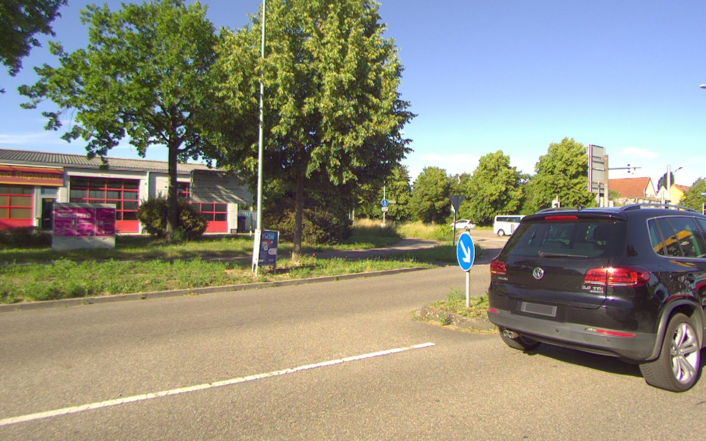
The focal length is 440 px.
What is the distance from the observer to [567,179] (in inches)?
2382

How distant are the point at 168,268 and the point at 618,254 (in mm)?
9974

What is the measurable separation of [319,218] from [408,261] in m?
7.57

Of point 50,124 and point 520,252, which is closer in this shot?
point 520,252

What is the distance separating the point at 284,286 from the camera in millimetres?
10322

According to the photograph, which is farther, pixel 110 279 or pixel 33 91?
pixel 33 91

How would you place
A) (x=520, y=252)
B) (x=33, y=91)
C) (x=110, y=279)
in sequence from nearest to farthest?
(x=520, y=252)
(x=110, y=279)
(x=33, y=91)

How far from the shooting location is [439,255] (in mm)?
19149

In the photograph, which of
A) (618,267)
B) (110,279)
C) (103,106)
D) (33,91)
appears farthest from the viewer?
(33,91)

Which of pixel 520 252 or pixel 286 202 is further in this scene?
pixel 286 202

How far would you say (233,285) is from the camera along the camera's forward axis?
33.6 ft

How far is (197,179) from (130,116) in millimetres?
5287

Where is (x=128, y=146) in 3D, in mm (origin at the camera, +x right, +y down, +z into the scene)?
(-10321, -3300, 20092)

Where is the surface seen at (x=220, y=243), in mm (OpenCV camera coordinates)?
(-5631, 921, 18740)

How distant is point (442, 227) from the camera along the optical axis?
36436 millimetres

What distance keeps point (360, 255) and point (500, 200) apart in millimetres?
56816

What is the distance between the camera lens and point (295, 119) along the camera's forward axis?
12.0m

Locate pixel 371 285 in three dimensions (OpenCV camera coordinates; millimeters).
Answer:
(430, 1471, 10603)

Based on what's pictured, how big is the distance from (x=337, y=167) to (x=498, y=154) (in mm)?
62398

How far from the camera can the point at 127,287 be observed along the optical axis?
924 centimetres

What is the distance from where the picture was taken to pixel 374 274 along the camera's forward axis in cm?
1262

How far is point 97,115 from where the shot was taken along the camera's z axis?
596 inches

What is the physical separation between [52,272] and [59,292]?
1.50 m
